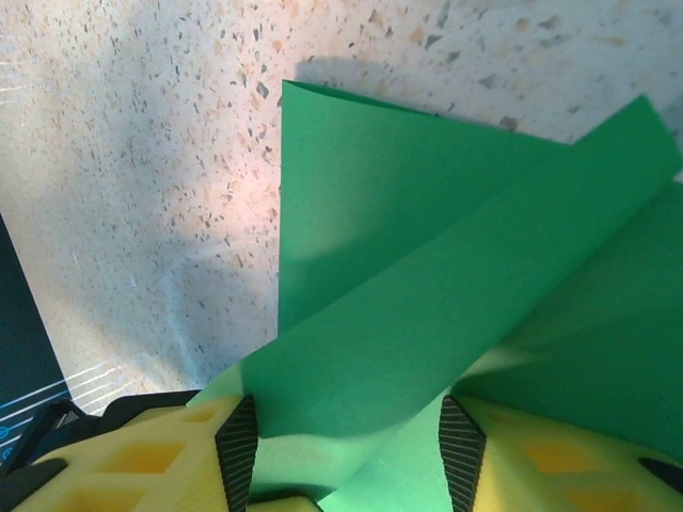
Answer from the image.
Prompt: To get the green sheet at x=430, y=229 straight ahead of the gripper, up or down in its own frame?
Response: Shift up.

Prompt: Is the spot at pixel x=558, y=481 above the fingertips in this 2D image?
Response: No.

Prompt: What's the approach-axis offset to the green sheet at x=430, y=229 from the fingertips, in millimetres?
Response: 6 millimetres ahead.

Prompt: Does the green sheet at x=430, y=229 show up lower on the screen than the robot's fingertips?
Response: No.

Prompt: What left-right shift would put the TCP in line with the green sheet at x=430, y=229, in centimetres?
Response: It comes to 1.5 centimetres to the right.

